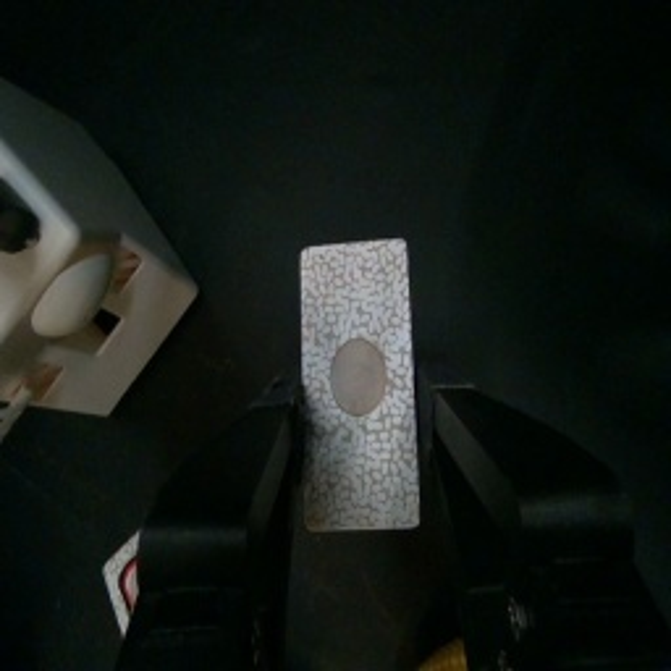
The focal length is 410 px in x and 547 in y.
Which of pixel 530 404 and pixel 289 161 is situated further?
pixel 289 161

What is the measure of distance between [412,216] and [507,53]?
8.3 centimetres

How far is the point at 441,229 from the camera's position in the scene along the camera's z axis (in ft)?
0.68

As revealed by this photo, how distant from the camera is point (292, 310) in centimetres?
21.7

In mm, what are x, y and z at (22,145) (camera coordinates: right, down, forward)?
(-115, -53, 149)

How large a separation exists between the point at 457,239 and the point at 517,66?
7.8 centimetres

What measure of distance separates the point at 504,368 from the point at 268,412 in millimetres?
126

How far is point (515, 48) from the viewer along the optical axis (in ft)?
0.71

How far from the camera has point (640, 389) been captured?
6.94 inches

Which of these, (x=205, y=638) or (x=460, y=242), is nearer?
(x=205, y=638)

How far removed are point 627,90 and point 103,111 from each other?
1.000ft

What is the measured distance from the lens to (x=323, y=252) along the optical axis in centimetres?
13.2

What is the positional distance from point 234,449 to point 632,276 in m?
0.19

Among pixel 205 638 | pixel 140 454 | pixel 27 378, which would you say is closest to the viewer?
pixel 205 638

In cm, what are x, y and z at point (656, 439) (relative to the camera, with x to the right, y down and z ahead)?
(13.6, 3.2, 17.2)

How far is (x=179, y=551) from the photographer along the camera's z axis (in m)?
0.07

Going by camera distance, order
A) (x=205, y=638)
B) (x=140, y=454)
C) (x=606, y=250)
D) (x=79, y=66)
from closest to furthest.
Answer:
(x=205, y=638)
(x=606, y=250)
(x=140, y=454)
(x=79, y=66)

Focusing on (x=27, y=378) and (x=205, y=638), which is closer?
(x=205, y=638)

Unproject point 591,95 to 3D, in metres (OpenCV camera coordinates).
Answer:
(0.127, -0.090, 0.202)

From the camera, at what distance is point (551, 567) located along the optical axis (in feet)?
0.23

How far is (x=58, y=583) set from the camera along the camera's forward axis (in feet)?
0.72

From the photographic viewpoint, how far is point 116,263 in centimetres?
16.9
